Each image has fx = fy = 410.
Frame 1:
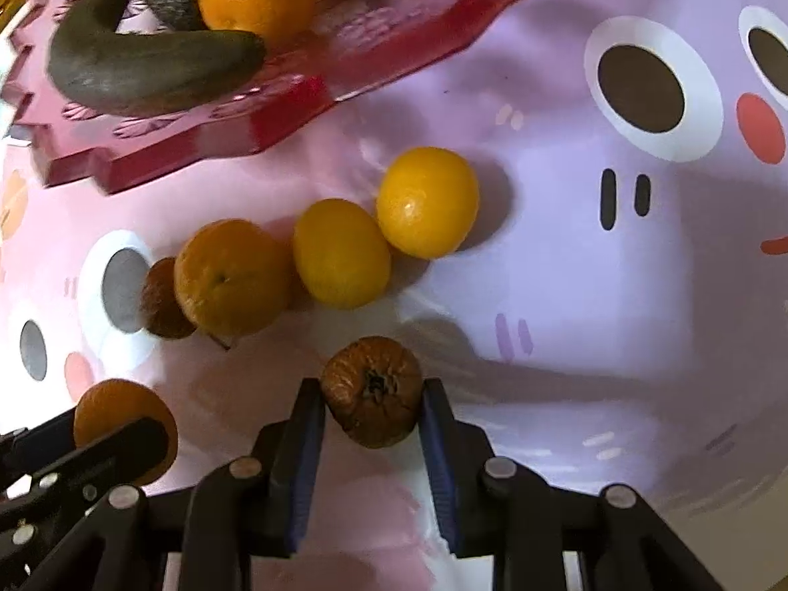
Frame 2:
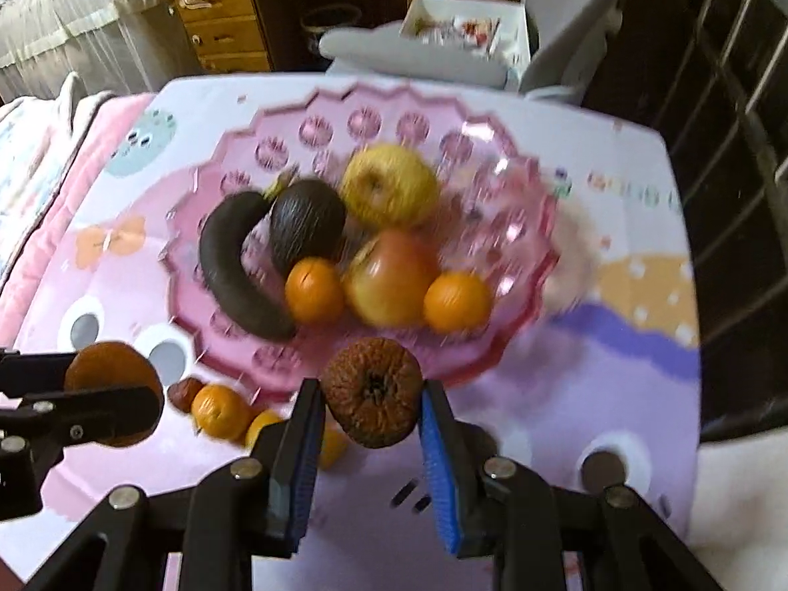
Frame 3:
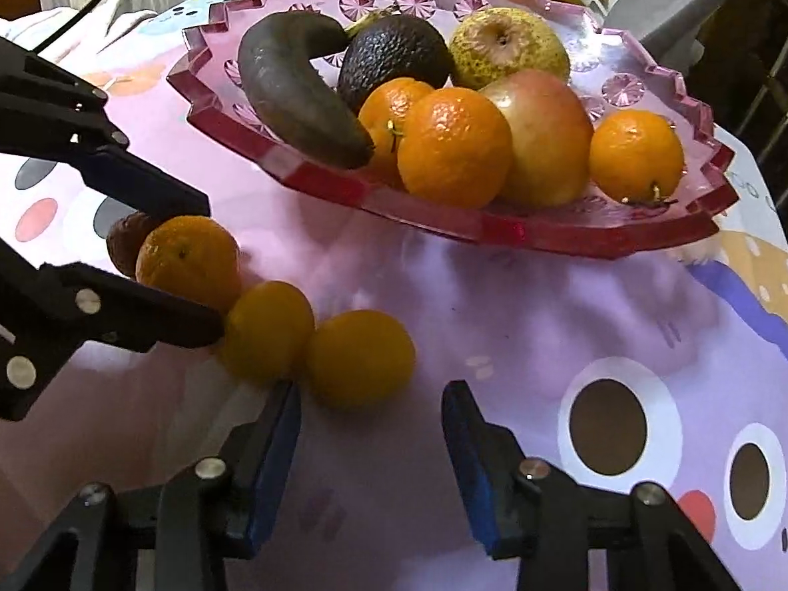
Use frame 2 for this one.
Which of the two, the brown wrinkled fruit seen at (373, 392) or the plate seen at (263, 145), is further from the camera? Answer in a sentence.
That would be the plate.
